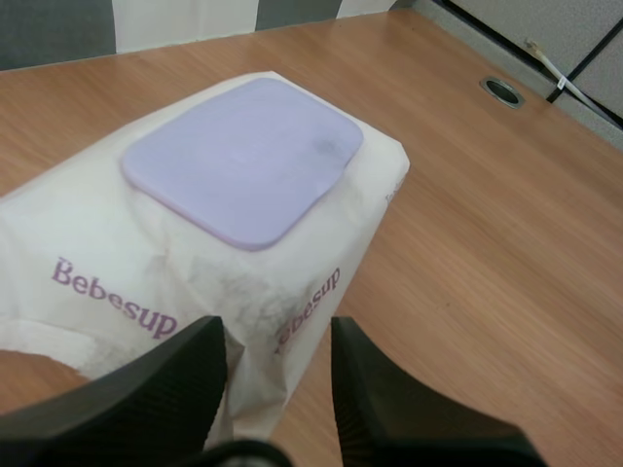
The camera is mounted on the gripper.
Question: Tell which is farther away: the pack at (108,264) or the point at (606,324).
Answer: the point at (606,324)

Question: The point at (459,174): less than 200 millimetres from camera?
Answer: no

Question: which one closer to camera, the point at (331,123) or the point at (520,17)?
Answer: the point at (331,123)

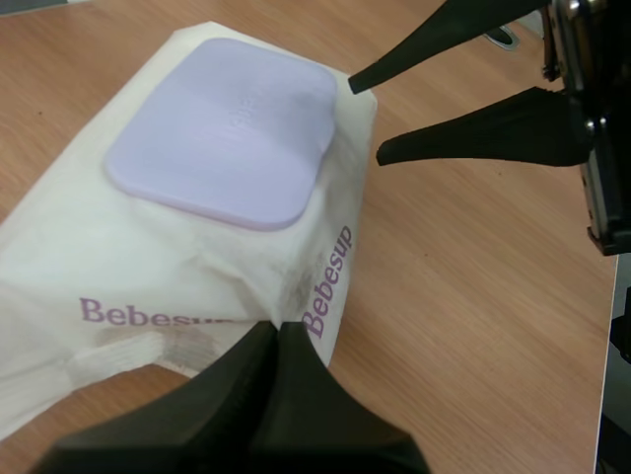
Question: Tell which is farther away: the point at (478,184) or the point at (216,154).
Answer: the point at (478,184)

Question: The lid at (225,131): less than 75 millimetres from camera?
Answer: no

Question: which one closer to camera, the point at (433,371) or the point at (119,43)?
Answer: the point at (433,371)

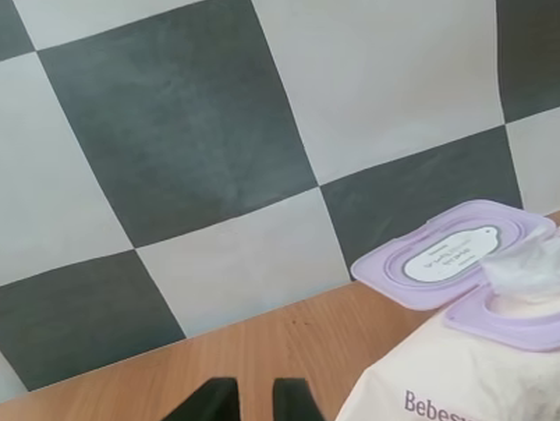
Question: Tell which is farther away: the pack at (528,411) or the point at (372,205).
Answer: the point at (372,205)

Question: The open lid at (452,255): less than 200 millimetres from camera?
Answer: no

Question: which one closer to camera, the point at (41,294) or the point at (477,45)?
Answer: the point at (477,45)

